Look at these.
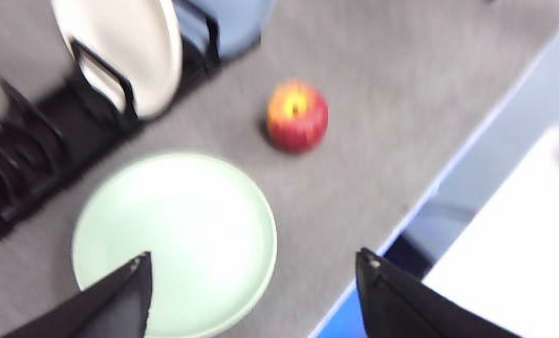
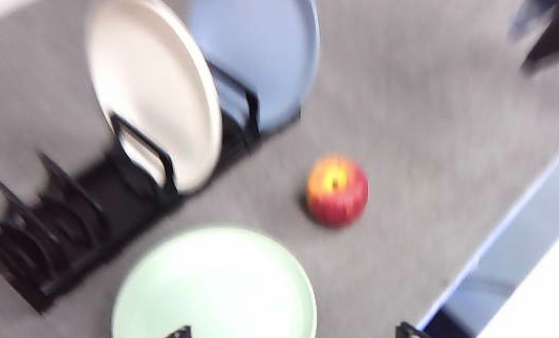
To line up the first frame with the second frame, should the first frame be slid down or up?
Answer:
down
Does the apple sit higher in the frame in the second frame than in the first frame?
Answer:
no
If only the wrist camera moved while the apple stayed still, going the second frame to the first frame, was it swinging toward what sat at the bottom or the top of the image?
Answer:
the bottom
